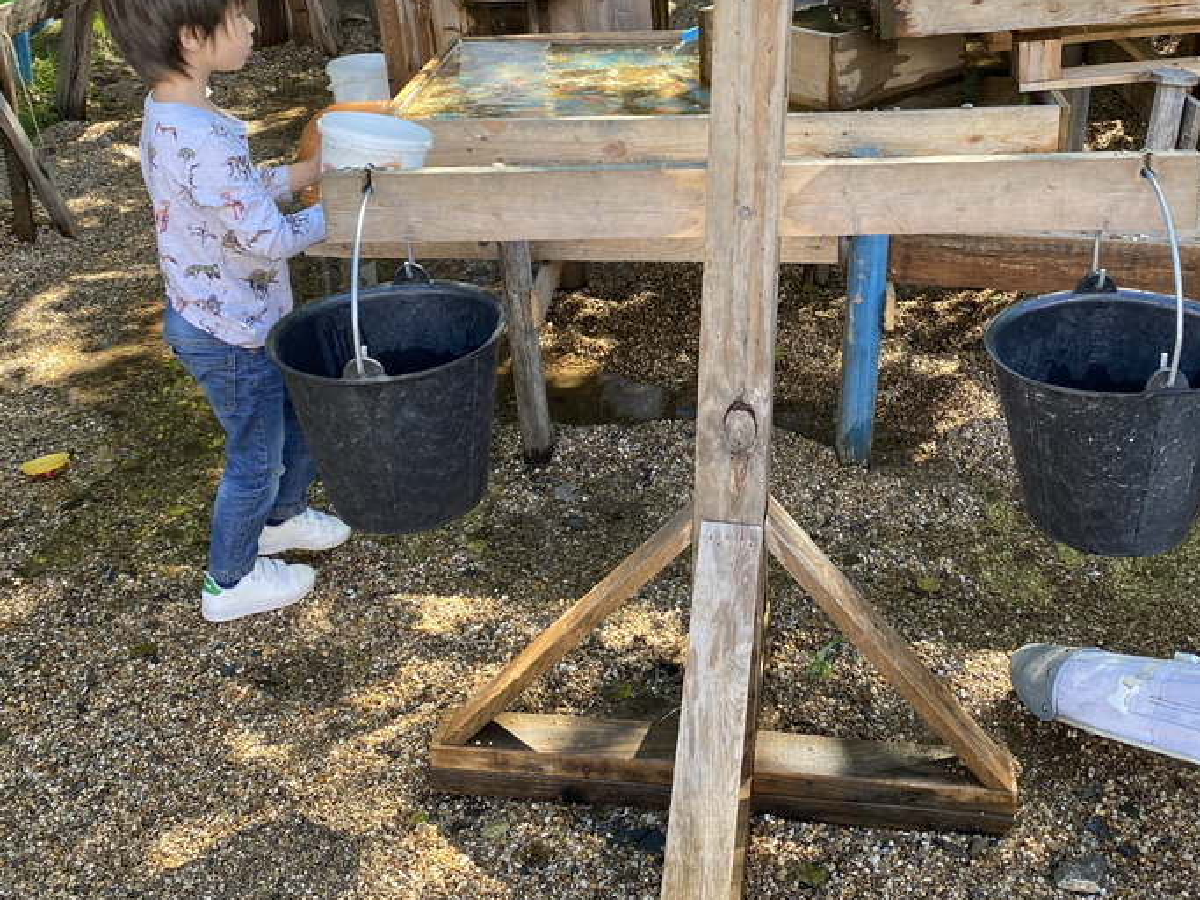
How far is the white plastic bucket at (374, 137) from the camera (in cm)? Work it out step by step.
Endpoints: (319, 142), (432, 139)
Actual size ≈ 17.4 cm
Size in the image = √((432 − 319)² + (142 − 139)²) = 113 px
Focal length ≈ 1330 px
Distance from the camera = focal length × actual size ÷ size in the image = 1330 × 17.4 ÷ 113 = 204.8 cm
